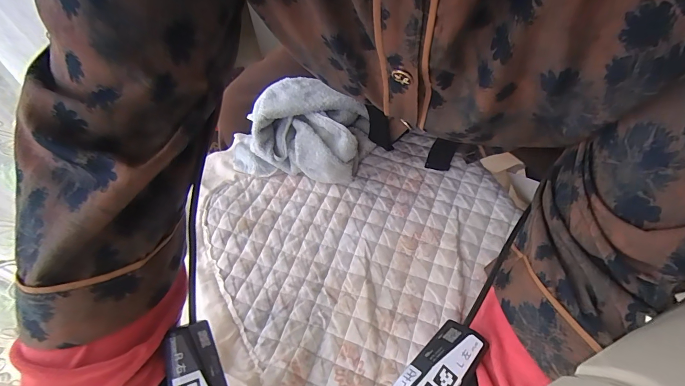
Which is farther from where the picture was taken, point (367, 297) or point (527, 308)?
point (367, 297)

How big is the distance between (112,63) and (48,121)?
5.0cm

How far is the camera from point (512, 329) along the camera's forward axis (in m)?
0.24

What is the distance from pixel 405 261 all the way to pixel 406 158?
0.15 metres

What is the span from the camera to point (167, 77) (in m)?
0.19

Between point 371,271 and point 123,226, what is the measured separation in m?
0.24

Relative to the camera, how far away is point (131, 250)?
0.20m

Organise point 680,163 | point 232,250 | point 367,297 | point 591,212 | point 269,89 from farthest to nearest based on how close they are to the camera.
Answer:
point 269,89, point 232,250, point 367,297, point 591,212, point 680,163

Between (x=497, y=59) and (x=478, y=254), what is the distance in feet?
0.81

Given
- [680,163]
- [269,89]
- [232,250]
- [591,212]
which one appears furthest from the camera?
[269,89]

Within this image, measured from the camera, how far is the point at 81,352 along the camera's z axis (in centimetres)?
18.7

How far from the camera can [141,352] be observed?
7.82 inches

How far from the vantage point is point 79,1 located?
16.5 cm

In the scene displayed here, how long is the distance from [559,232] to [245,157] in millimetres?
369

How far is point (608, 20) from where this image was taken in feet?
0.49

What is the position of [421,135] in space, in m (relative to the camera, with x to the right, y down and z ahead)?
(0.114, -0.083, 0.491)

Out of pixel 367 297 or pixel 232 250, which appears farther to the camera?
pixel 232 250

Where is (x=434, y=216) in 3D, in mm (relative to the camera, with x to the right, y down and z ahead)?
(110, 28, 407)

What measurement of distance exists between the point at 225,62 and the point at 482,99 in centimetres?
17.2

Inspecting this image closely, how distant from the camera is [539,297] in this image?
0.763 ft

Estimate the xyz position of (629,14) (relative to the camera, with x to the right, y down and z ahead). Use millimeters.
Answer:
(120, -75, 143)

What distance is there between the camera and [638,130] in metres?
0.17
